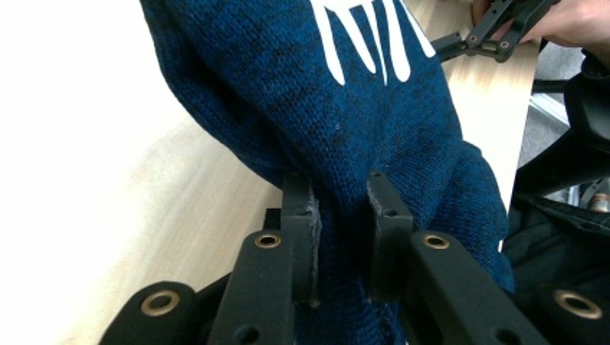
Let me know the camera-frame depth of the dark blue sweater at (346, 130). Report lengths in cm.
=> It's about 8.8 cm away.
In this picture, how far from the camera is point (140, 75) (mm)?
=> The camera is 209 mm from point (140, 75).
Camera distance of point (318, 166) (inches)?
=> 3.4 in or so.
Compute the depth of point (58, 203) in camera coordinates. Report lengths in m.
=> Roughly 0.175 m from the viewpoint.
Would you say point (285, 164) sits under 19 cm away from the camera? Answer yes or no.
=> yes
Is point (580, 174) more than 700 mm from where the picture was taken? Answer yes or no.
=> no
